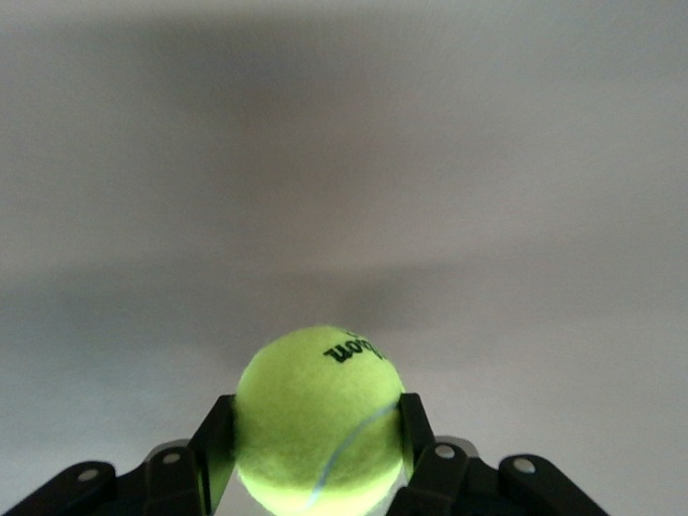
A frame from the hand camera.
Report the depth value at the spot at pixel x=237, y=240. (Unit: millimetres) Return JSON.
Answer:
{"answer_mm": 184}
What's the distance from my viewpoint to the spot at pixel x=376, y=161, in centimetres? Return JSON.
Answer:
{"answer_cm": 16.5}
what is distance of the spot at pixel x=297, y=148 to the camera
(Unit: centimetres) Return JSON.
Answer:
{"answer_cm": 16.3}
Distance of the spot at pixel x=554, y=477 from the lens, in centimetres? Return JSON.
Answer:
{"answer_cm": 10.0}
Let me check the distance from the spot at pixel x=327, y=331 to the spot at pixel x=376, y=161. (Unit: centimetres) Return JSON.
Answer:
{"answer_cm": 6.9}
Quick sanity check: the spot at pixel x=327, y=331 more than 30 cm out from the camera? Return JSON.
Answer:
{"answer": false}
